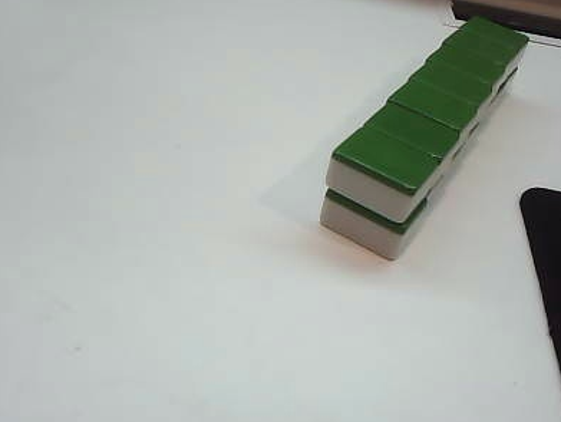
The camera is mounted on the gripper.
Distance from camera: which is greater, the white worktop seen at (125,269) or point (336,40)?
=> Farther: point (336,40)
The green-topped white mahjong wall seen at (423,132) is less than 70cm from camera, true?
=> Yep
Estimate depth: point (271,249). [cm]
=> Somewhere near 30.9cm.
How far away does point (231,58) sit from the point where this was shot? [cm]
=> That's 45.0cm.
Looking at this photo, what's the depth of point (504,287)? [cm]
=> About 31.4cm from the camera.
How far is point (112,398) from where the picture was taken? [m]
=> 0.236m, roughly.
